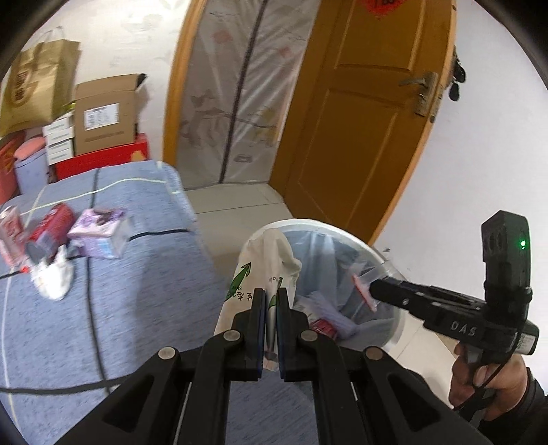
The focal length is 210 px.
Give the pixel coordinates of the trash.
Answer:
[51,240]

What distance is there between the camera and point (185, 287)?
0.202 metres

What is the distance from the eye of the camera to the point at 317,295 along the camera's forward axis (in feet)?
1.266

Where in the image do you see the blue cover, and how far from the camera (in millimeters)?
[137, 274], 192 millimeters

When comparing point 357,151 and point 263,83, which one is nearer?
point 357,151

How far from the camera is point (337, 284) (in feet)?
1.246

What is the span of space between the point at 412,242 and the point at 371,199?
485 millimetres

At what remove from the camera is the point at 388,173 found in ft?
2.095

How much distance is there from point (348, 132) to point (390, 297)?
891 mm

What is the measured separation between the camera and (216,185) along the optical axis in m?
1.461

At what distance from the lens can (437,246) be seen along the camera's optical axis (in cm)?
83.7

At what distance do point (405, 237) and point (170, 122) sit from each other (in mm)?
1314

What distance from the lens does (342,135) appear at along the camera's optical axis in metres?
0.863

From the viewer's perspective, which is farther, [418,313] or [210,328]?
[210,328]

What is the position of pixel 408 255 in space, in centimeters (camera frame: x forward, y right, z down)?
(99.7, 76.8, 8.9)

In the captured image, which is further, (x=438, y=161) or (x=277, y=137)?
(x=277, y=137)

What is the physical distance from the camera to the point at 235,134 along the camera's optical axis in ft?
4.110

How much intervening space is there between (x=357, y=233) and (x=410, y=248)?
0.454m

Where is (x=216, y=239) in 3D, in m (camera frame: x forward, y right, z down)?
(1.059, -0.282, 0.000)

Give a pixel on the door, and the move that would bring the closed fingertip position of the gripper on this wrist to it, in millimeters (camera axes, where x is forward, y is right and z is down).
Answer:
[360,120], offset (608, 379, -543)
